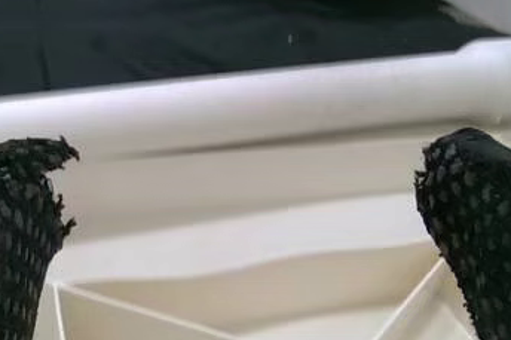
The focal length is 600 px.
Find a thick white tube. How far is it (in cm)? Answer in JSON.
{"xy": [487, 80], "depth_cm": 32.0}
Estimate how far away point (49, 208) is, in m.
0.089
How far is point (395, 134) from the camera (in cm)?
31.2
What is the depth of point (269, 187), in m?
0.278
